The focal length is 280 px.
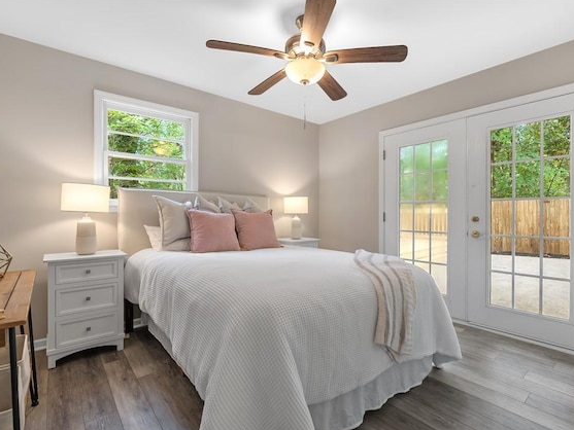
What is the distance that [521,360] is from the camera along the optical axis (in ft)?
6.99

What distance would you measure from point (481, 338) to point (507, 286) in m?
0.56

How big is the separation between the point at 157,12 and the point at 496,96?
3.01 metres

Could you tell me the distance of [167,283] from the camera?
173 cm

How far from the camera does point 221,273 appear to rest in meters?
1.55

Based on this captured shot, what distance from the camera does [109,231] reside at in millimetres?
2707

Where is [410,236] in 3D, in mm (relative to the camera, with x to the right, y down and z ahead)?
(1481, 253, 3393)

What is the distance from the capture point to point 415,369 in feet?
5.72

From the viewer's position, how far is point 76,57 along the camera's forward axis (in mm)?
2569

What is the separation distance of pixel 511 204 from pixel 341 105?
220cm

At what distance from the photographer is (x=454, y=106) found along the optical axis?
2.98 m

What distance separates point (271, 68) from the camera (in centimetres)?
278

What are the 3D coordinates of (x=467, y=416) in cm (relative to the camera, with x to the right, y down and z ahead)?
(96, 107, 151)

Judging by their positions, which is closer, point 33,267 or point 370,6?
point 370,6

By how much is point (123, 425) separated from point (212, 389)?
0.77 m

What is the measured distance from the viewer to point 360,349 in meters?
1.38

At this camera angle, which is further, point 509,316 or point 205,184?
point 205,184

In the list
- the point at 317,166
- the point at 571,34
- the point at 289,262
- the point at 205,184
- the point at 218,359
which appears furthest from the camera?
the point at 317,166

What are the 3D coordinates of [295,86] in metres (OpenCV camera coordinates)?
(0.09, -1.43, 3.18)

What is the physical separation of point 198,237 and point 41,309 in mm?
1432

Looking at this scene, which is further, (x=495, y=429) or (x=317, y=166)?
(x=317, y=166)

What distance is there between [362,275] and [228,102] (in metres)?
2.84

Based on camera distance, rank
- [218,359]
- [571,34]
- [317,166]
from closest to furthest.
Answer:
[218,359]
[571,34]
[317,166]
